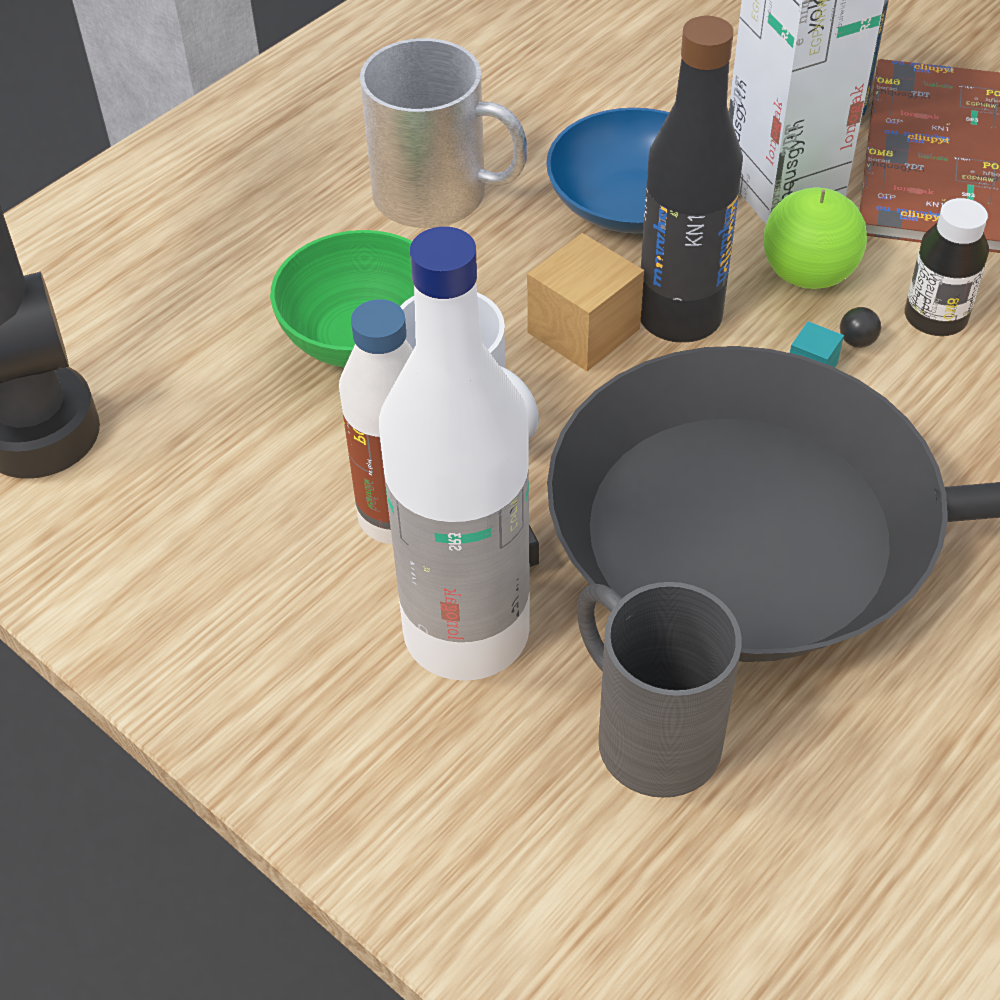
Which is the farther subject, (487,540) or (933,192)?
(933,192)

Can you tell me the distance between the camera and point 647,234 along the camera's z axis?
1.03 m

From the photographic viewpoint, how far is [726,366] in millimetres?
1021

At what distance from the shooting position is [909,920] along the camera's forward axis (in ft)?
2.68

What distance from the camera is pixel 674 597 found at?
0.83m

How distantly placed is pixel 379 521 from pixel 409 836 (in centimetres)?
20.5

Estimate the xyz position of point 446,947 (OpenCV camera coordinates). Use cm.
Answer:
(-2.8, 23.3, 81.1)

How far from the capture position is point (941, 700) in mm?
899

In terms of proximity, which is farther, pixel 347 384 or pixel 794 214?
pixel 794 214

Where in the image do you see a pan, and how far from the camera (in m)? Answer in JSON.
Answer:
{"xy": [756, 493], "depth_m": 0.993}

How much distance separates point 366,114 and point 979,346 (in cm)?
46.1

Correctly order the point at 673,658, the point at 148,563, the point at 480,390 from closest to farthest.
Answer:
the point at 480,390 < the point at 673,658 < the point at 148,563

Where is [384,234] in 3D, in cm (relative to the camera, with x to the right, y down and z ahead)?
(-8.1, -18.6, 109.3)

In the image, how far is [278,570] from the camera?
96.7cm

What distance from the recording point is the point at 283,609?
948 mm

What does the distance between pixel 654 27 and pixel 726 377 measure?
1.431ft

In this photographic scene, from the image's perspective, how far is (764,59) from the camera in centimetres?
108.0

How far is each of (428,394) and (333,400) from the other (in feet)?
1.03
